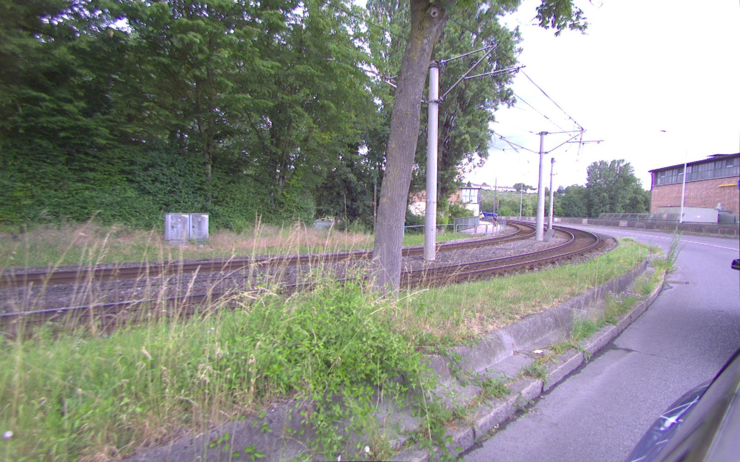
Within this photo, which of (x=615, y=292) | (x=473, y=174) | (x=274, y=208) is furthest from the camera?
(x=473, y=174)

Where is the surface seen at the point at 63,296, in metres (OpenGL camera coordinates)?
(-5.05, -1.13, -6.41)

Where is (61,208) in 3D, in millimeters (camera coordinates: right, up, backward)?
(-10725, 631, -13499)

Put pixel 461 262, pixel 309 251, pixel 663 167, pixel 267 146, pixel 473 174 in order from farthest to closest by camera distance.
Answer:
1. pixel 663 167
2. pixel 473 174
3. pixel 267 146
4. pixel 309 251
5. pixel 461 262

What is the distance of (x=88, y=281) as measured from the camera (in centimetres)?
788

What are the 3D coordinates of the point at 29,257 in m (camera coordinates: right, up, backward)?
(-9.04, -0.80, -10.29)

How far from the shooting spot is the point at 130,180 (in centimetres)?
1564

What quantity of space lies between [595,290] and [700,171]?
6043 centimetres

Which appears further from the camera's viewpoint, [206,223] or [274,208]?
[274,208]

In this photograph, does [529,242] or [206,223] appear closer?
[206,223]

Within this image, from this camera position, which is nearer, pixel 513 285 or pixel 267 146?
pixel 513 285

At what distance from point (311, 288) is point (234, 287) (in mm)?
1602

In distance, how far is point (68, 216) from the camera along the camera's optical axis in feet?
45.6

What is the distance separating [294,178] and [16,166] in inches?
423

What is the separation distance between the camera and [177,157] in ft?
52.0

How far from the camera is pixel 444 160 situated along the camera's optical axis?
30.7m

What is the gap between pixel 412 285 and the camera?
809cm

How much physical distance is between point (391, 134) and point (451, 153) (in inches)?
983

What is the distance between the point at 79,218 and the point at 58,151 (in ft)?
7.75

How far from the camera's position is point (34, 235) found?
40.4 ft

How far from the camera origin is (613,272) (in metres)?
8.29

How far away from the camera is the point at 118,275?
8426 millimetres

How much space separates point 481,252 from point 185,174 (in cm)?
1295
